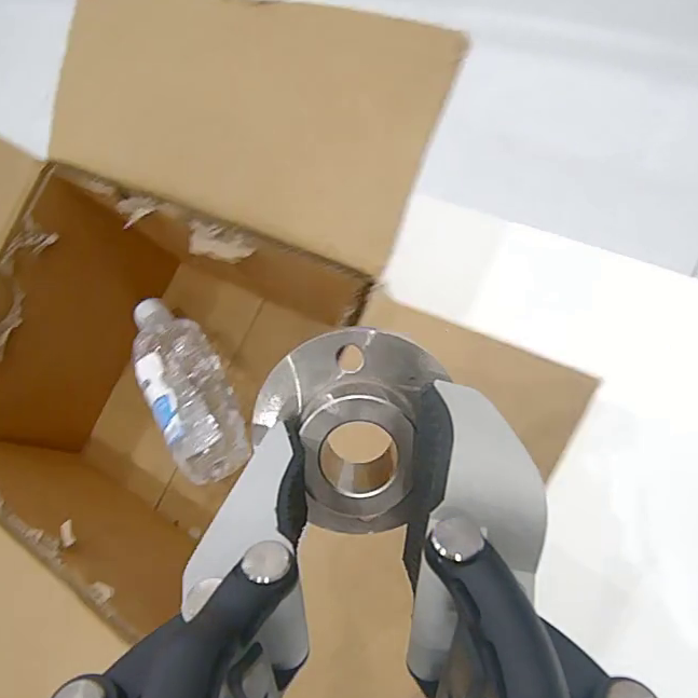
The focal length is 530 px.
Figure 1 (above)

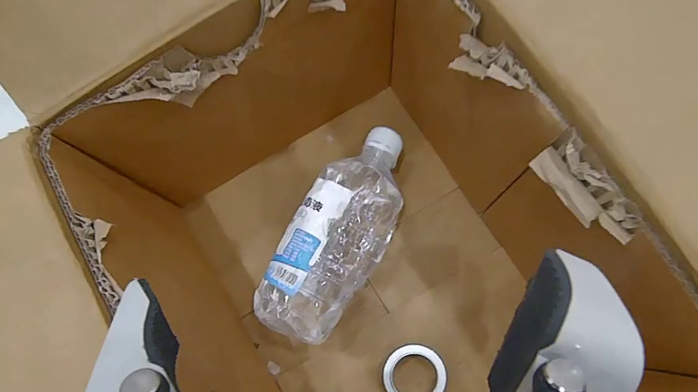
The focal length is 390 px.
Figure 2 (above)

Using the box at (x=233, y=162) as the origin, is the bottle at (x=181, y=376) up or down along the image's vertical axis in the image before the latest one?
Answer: down
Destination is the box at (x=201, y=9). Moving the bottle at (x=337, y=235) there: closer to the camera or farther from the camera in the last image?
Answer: closer
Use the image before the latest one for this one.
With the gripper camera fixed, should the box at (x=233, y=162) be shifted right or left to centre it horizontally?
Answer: right
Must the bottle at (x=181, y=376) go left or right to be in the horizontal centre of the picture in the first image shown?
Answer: right
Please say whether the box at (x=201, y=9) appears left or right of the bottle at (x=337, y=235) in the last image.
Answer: left
